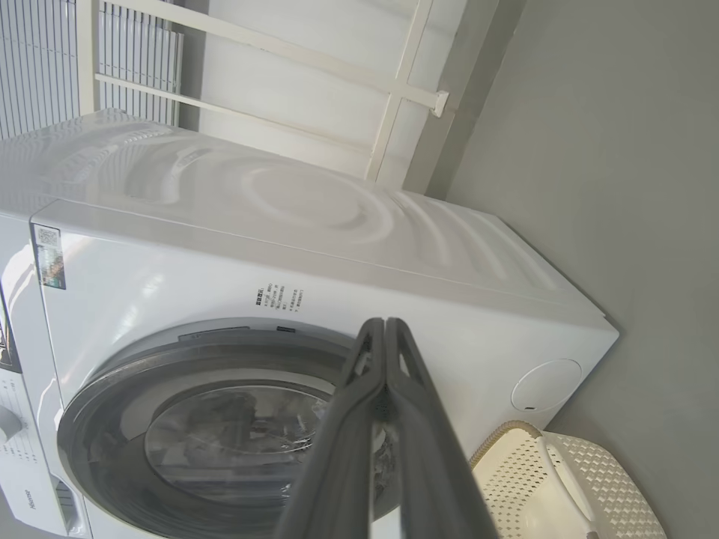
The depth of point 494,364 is 17.8 inches.
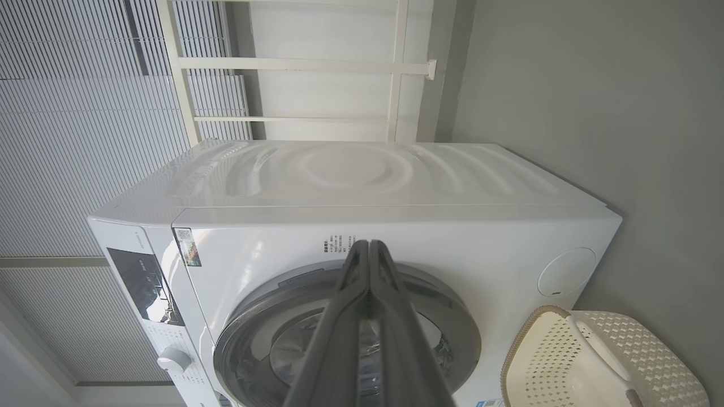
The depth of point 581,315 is 15.0 inches.
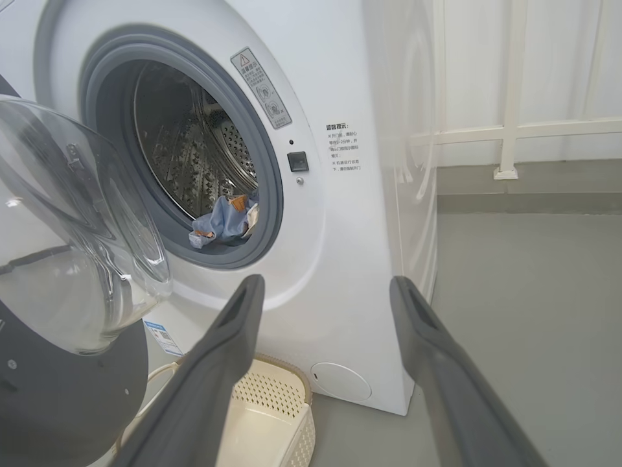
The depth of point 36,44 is 15.0 inches.
